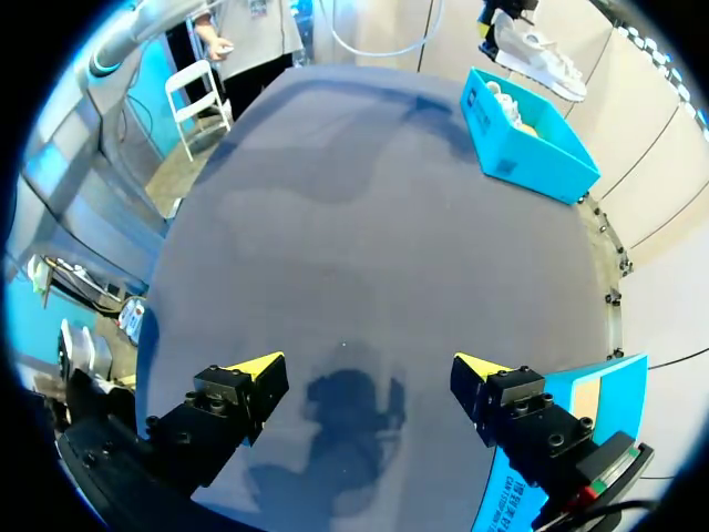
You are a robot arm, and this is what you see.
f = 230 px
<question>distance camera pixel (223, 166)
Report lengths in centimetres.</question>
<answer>41</answer>
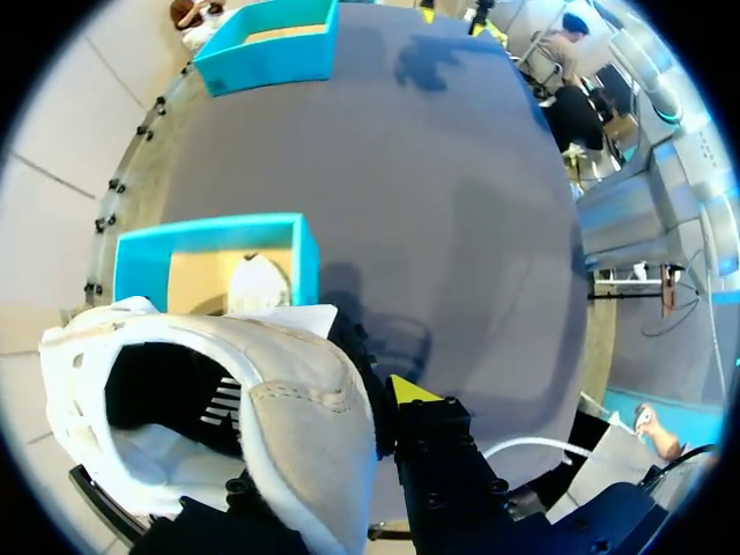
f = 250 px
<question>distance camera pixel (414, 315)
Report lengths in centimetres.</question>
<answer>39</answer>
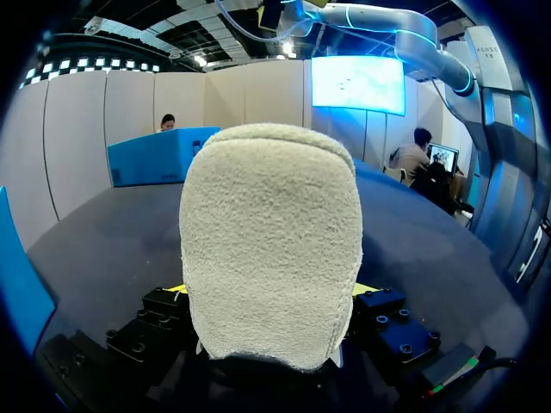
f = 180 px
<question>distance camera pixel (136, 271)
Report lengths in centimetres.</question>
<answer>15</answer>
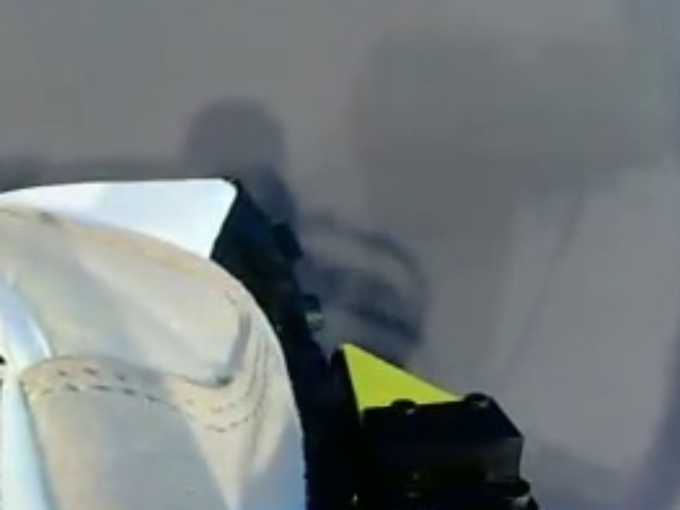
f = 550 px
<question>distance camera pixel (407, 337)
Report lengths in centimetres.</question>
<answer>42</answer>
